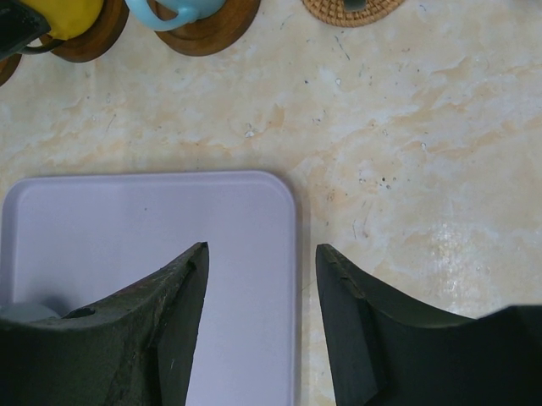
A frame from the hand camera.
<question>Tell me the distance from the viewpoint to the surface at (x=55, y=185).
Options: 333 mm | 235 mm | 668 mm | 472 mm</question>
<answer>333 mm</answer>
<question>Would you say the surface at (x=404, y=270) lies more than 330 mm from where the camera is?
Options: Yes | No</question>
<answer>No</answer>
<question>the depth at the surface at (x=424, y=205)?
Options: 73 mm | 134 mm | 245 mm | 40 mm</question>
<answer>245 mm</answer>
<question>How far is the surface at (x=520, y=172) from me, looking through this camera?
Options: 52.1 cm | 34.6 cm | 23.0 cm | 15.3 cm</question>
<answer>23.0 cm</answer>
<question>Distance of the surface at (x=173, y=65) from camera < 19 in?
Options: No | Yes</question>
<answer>Yes</answer>
